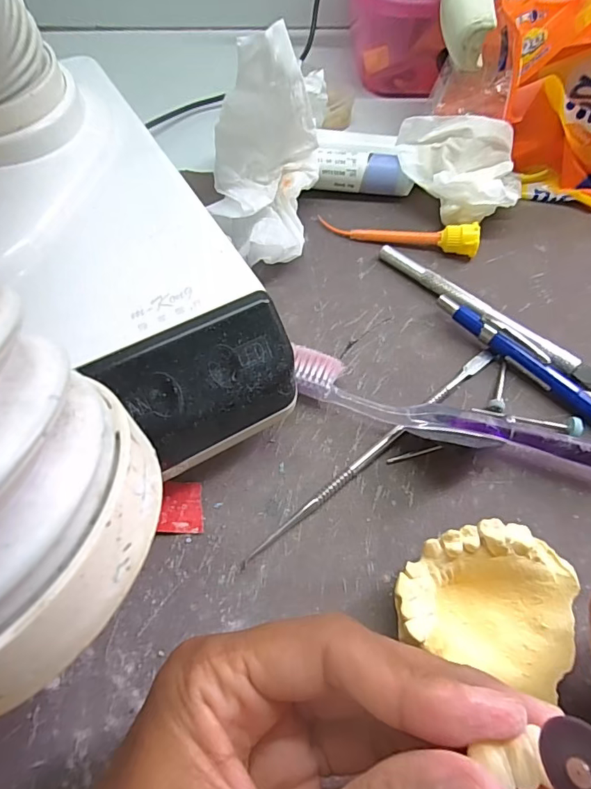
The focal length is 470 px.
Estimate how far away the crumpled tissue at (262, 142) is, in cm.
22.9
